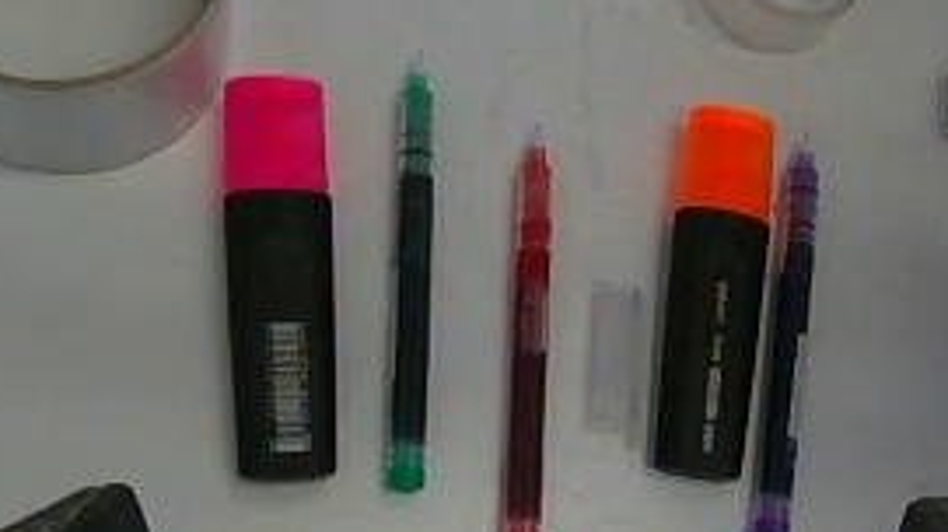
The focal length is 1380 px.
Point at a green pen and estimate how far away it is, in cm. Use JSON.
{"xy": [407, 267], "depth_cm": 36.1}
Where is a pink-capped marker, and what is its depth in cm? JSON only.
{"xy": [281, 267], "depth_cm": 34.3}
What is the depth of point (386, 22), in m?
0.386
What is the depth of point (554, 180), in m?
0.386
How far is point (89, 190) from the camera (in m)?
0.353
